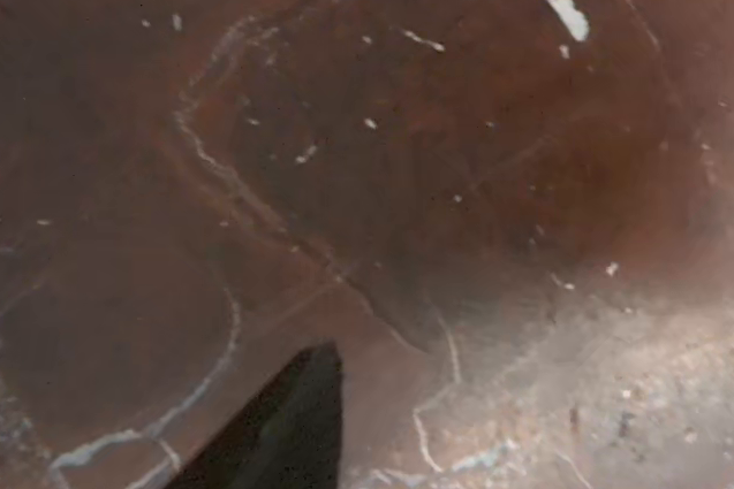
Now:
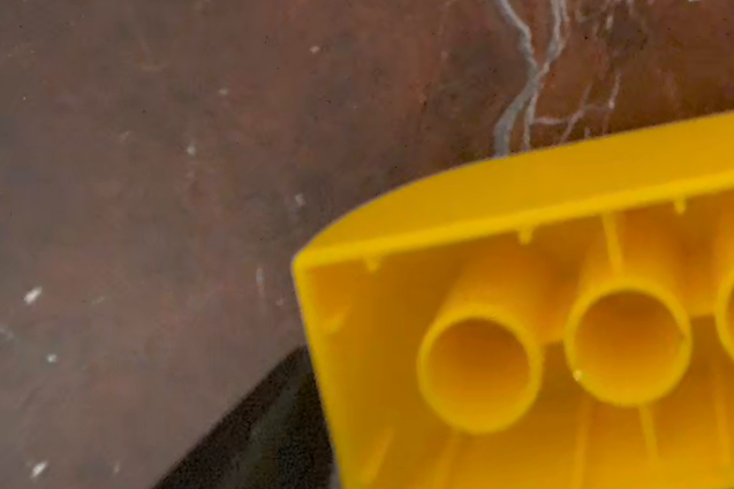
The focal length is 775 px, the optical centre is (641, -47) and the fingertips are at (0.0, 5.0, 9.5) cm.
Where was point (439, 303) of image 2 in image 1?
out of view
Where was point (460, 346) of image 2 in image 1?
out of view
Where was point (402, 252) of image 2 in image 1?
out of view
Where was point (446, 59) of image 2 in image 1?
out of view
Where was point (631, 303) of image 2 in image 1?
out of view
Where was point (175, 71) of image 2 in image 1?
[690, 97]
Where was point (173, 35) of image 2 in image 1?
[686, 74]
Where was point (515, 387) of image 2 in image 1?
out of view
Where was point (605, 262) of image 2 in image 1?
out of view
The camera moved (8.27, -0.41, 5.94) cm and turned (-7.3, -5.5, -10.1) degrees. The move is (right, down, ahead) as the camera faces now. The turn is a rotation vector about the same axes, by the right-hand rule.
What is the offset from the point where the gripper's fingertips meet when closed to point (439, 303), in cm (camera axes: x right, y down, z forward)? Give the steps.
In image 1: out of view, so can't triangulate
Estimated depth ~ 8.6 cm
Right of the camera ~ -2.2 cm
Down from the camera ~ 3.6 cm
From the fingertips = (right, down, depth) - fingertips = (-2.2, 3.6, 8.6) - (0.0, 5.0, 9.5) = (-2.2, -1.4, -0.9) cm
If I closed now, would that point be between the fingertips? maybe
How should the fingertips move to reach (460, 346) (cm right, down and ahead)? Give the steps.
In image 1: out of view, so can't triangulate
Estimated depth ~ 8.4 cm
Right of the camera ~ -2.0 cm
Down from the camera ~ 4.0 cm
From the fingertips = (right, down, depth) - fingertips = (-2.0, 4.0, 8.4) - (0.0, 5.0, 9.5) = (-2.0, -1.0, -1.1) cm
If I closed now, would that point be between the fingertips? maybe
